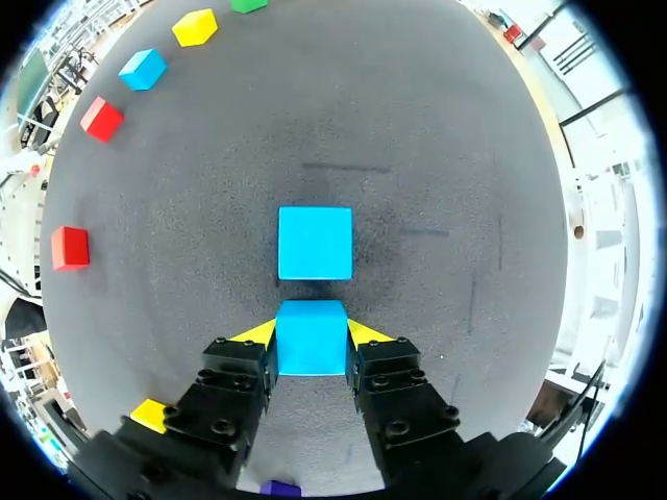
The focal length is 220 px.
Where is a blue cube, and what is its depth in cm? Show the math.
Position in the image: (314, 233)
Edges: (278, 243), (351, 243)
Size in the image = 351 − 278 = 73 px
Actual size ≈ 2.9 cm
Distance = focal length × actual size / size in the image = 220 × 2.9 / 73 = 8.7 cm
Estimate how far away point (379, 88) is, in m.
0.126
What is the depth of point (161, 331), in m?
0.108
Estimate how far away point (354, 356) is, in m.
0.073
